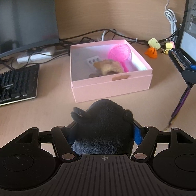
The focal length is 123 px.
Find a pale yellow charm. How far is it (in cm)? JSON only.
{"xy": [154, 44], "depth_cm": 47.5}
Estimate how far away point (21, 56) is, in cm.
44.7
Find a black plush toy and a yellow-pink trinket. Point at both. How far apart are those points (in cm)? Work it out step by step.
Black plush toy: pixel (104, 124), depth ~ 11.0 cm
Yellow-pink trinket: pixel (169, 45), depth ~ 47.0 cm
Difference in the image plane ~ 38.1 cm
Depth difference = 47.0 - 11.0 = 36.0 cm
Straight-line distance = sqrt(difference in the image plane**2 + depth difference**2) = sqrt(38.1**2 + 36.0**2) = 52.4 cm
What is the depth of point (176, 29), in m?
0.453
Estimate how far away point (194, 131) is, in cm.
22.7
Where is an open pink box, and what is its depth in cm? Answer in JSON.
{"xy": [112, 88], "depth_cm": 29.0}
